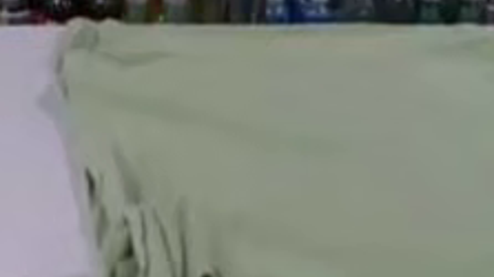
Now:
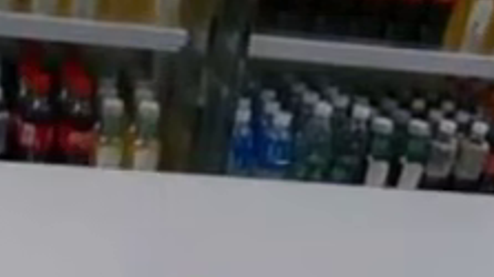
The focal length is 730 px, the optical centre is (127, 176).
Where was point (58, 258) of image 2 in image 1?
[23, 117]
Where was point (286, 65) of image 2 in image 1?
out of view
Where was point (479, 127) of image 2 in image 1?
out of view
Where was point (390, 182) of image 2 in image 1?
hidden
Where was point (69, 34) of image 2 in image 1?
out of view
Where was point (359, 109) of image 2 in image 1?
out of view
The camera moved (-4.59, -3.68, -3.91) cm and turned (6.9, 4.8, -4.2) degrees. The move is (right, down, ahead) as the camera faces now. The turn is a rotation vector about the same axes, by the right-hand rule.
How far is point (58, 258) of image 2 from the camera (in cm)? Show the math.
Same point in image 1: (23, 117)
Lens distortion: small
Corrected for the turn = (23, 117) rotated by (-6.9, -4.8, 4.2) degrees = (-38, 195)
Disparity in x = -38 - 58 = -96 px
Pixels from centre = -38 - 127 = -165 px
Depth = (focal length * move right - pixels from centre * move ahead) / disparity = (730 * (-4.59) - (-165) * (-3.91)) / (-96) = (-3350.7 - 645.15) / (-96) = -3995.85 / (-96) = 41.6 cm
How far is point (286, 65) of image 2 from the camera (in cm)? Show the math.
Same point in image 1: out of view, so can't triangulate
Estimated depth ≈ 163.1 cm
